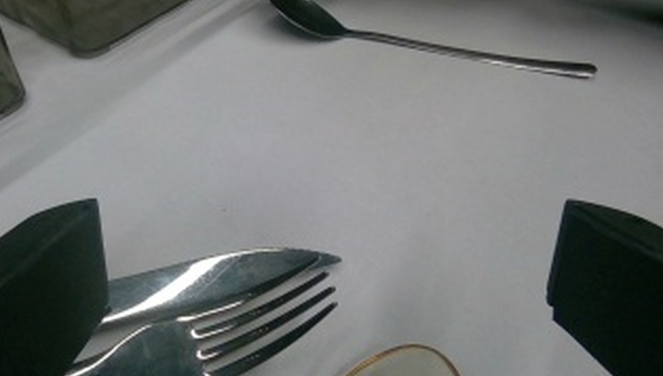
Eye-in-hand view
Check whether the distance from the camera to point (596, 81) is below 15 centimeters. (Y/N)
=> N
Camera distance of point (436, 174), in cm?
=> 19.4 centimeters
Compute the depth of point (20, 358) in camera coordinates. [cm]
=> 5.7 centimeters
